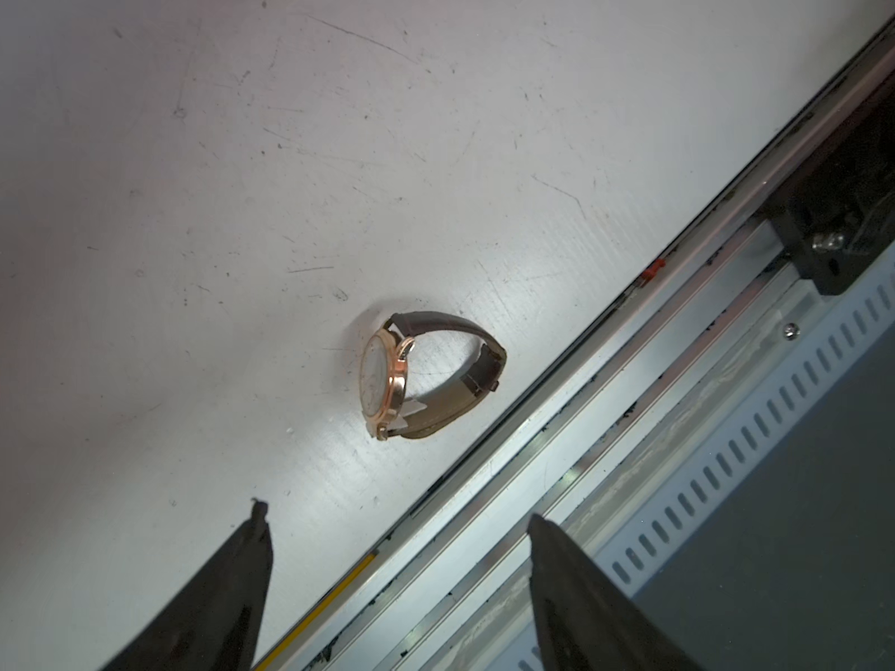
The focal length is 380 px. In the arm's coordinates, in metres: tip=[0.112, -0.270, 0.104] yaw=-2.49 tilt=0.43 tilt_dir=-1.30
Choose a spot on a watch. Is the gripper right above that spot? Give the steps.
Watch: at (410, 423)
Going straight down, the gripper lands at: (367, 434)
Error right in the picture ≈ 0.021 m
Error up in the picture ≈ 0.003 m
Picture right, in the arm's axes = (cos(yaw), sin(yaw)) = (cos(-2.49), sin(-2.49)) = (-0.795, -0.606)
Picture up, in the arm's axes = (-sin(yaw), cos(yaw)) = (0.606, -0.795)
Move = error right · picture right + error up · picture up = 0.021 · (-0.795, -0.606) + 0.003 · (0.606, -0.795) = (-0.015, -0.015) m
Goal = tip + move = (0.112, -0.270) + (-0.015, -0.015) = (0.097, -0.285) m
Length of the move = √((-0.015)² + (-0.015)²) = 0.021 m
Lined up (within 0.02 m)? 0.021 ≥ 0.02, so no
